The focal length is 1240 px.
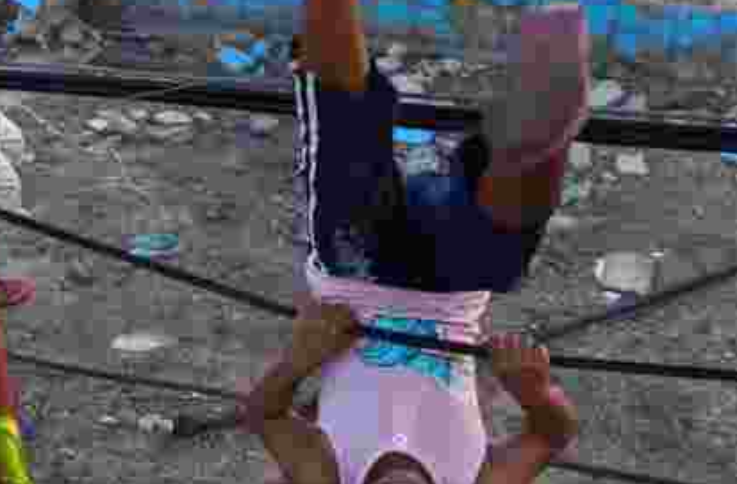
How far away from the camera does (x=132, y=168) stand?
6.25m

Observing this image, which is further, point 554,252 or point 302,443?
point 554,252

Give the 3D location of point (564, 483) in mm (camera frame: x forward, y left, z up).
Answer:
(4436, -678, -840)

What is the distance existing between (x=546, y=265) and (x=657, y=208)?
2.69 ft

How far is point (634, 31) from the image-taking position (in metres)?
7.05

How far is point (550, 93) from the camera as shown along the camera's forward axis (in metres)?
1.92

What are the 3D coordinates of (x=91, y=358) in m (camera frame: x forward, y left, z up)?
(4.89, 1.11, -0.46)

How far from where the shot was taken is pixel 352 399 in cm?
274

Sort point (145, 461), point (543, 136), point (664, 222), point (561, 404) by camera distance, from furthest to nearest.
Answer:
point (664, 222) → point (145, 461) → point (561, 404) → point (543, 136)

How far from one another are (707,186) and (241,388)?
112 inches

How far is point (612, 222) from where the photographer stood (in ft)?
19.9

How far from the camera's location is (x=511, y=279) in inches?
97.5

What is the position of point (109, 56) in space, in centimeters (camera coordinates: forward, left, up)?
(730, 155, 111)

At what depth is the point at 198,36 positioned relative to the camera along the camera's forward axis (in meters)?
7.46

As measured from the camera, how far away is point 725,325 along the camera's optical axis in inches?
212

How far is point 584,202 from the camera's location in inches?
244

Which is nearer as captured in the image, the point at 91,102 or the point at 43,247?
the point at 43,247

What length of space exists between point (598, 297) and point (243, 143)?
2095 millimetres

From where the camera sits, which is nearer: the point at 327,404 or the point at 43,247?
the point at 327,404

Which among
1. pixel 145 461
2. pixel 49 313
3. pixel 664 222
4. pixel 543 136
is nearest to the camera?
pixel 543 136

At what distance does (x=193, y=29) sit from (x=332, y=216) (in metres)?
5.22

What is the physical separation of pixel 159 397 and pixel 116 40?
3437 millimetres

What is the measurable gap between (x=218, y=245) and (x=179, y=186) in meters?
0.59
